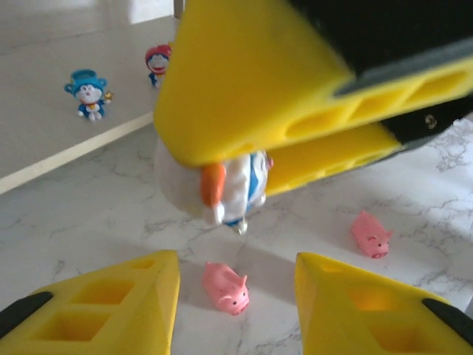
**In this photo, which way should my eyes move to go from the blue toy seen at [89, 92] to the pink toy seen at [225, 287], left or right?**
right

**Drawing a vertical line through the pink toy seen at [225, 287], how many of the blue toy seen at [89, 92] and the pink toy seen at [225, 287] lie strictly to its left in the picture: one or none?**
one

